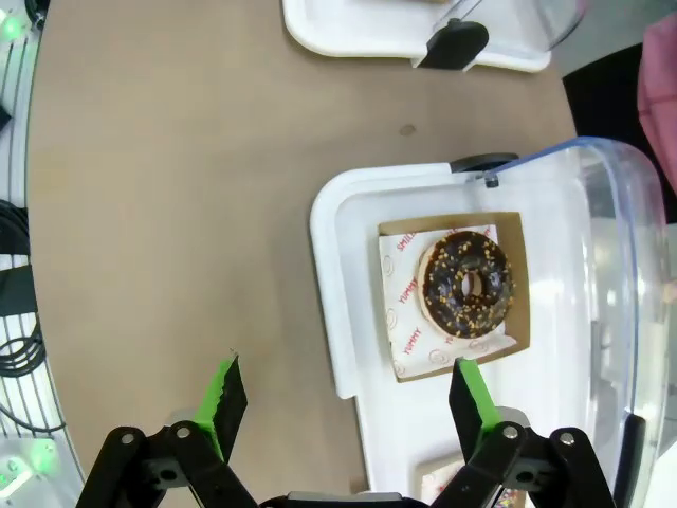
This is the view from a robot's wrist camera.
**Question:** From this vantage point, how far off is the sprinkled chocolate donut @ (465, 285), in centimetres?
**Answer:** Somewhere near 32.2 centimetres.

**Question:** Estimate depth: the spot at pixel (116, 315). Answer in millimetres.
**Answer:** Roughly 279 millimetres.

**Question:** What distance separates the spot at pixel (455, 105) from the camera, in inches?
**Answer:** Approximately 13.8 inches.

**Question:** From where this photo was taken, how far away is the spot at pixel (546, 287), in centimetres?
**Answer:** Roughly 36.8 centimetres.

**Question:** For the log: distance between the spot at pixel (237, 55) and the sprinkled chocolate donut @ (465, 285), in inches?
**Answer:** Best guess: 11.4 inches.

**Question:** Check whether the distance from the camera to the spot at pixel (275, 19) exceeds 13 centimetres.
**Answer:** Yes.

